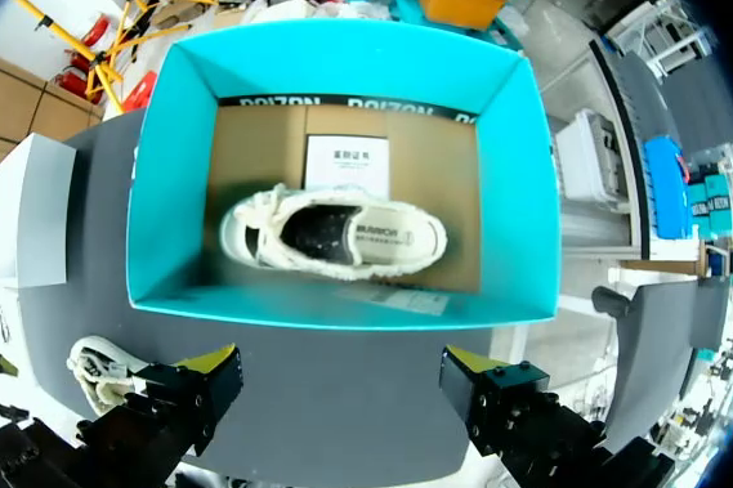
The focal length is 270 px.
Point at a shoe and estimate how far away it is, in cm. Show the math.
Pixel: (340, 233)
Endpoints: (331, 278), (335, 188)
Apparent size = √((335 − 331)² + (278 − 188)²) = 90 px
Actual size ≈ 8.9 cm
Depth = focal length × actual size / apparent size = 270 × 8.9 / 90 = 26.7 cm
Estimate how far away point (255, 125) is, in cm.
34.2
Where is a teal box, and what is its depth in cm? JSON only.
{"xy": [209, 67], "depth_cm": 24.7}
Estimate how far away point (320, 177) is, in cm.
34.7
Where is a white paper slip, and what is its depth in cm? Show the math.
Pixel: (338, 160)
Endpoints: (307, 163), (388, 168)
Apparent size = √((388 − 307)² + (168 − 163)²) = 81 px
Actual size ≈ 10.8 cm
Depth = focal length × actual size / apparent size = 270 × 10.8 / 81 = 36.0 cm
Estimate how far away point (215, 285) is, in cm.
32.7
